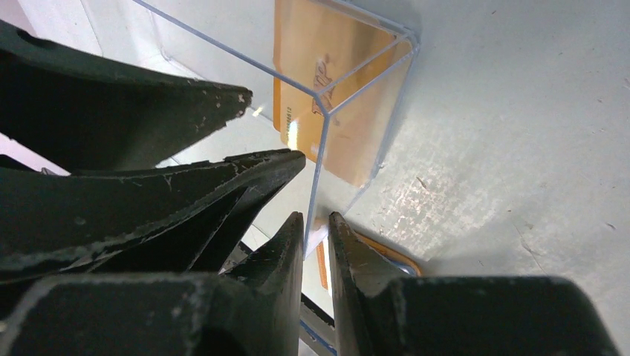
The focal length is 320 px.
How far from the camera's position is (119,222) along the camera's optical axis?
0.07 m

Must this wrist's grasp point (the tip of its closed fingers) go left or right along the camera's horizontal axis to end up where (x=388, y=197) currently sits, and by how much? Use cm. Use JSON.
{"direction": "right", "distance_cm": 4.1}

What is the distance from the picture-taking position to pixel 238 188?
0.11 m

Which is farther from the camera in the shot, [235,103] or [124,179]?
[235,103]

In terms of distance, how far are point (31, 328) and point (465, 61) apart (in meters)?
0.13

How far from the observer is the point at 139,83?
105mm

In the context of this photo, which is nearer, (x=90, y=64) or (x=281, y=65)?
(x=90, y=64)

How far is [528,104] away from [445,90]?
2.9 cm

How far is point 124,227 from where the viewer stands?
2.59 inches

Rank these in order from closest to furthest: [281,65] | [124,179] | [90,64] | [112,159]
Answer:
[124,179]
[90,64]
[112,159]
[281,65]

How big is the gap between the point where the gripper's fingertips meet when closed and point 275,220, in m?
0.15

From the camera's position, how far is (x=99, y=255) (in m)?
0.06

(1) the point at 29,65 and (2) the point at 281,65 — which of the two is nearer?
(1) the point at 29,65

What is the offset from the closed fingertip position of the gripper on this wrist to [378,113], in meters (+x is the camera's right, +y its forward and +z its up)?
(0.029, 0.000, 0.048)

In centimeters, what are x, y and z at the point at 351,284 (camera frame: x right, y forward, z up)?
(0.7, 6.5, -2.1)

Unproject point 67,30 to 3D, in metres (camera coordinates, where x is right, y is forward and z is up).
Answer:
(-0.283, 0.357, 0.169)

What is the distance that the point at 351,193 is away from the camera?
0.657 feet

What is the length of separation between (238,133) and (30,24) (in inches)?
16.50

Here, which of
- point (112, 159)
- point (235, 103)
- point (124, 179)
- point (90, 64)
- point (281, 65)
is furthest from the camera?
point (281, 65)

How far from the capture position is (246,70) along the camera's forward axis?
19.6cm

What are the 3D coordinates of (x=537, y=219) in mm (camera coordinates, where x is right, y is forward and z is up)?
(92, 132, -17)

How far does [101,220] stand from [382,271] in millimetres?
63

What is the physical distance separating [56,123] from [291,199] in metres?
0.17

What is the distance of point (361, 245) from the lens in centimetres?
10.0

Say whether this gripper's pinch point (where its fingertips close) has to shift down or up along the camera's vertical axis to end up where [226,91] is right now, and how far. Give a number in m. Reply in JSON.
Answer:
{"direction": "up", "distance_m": 0.054}

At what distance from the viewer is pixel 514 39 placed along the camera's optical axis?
0.334 ft
